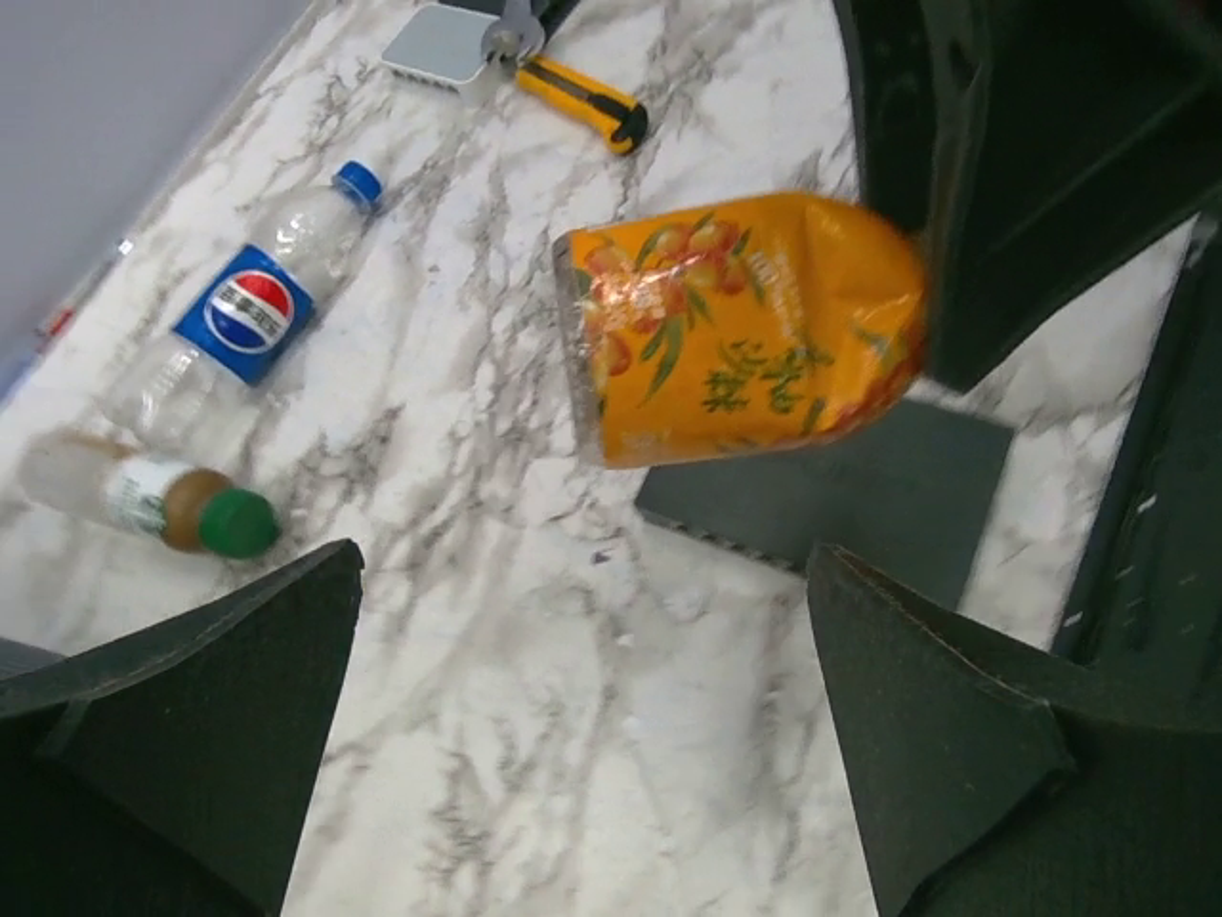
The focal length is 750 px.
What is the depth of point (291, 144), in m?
0.608
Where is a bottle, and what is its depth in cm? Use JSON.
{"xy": [96, 478], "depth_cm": 44.4}
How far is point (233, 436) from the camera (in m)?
0.497
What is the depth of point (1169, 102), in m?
0.143
